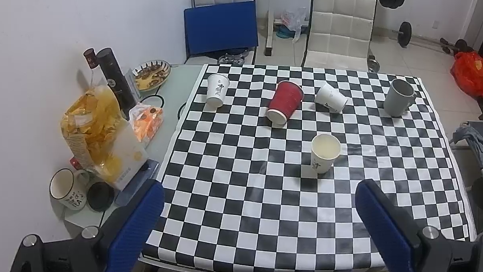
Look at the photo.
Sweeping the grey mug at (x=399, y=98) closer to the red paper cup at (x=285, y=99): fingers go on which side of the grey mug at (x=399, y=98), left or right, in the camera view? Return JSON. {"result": "right"}
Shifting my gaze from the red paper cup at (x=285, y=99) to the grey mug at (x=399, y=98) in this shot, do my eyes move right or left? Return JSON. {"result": "right"}
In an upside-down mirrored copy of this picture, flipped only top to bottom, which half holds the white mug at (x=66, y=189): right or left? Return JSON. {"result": "left"}
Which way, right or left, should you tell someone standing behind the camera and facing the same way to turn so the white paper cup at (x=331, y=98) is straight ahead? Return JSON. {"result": "right"}
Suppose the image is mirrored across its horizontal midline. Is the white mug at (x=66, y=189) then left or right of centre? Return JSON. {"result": "left"}
